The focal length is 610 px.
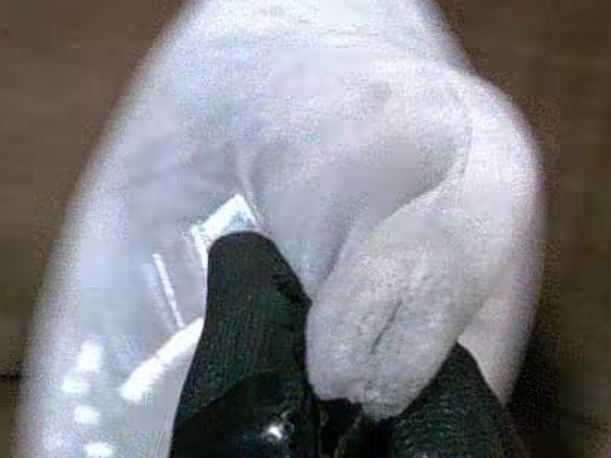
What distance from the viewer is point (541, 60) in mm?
387

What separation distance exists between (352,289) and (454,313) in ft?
0.03

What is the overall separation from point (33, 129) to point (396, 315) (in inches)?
17.05

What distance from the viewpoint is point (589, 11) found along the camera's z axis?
37.1 centimetres

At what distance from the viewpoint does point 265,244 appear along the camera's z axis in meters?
0.08

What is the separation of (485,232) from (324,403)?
1.01 inches

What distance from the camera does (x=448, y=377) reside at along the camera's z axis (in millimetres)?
64

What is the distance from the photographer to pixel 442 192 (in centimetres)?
6.7

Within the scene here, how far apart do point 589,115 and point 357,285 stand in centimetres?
37.1

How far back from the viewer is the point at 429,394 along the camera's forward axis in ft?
0.20

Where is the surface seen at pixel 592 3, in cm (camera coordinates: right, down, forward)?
(17.4, -13.7, 37.0)

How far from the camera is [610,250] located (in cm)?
39.6

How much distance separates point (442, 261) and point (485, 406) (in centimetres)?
1.6

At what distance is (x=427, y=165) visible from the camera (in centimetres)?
7.0

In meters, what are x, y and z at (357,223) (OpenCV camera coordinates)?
(0.006, -0.001, 0.072)

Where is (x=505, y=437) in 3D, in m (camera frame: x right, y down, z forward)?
(0.020, 0.021, 0.063)

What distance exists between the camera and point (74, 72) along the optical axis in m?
0.43

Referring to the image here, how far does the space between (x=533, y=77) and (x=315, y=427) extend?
380mm
